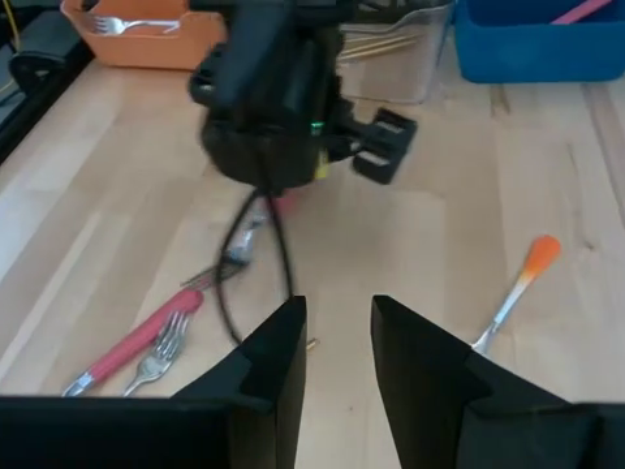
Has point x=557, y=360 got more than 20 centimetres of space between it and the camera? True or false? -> True
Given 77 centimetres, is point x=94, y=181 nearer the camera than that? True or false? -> True
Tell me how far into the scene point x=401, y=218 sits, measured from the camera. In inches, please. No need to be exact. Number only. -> 15
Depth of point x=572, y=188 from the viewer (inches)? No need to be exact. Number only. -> 15
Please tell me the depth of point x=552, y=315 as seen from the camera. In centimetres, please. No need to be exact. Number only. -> 31
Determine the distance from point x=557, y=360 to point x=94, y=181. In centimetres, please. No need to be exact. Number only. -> 44
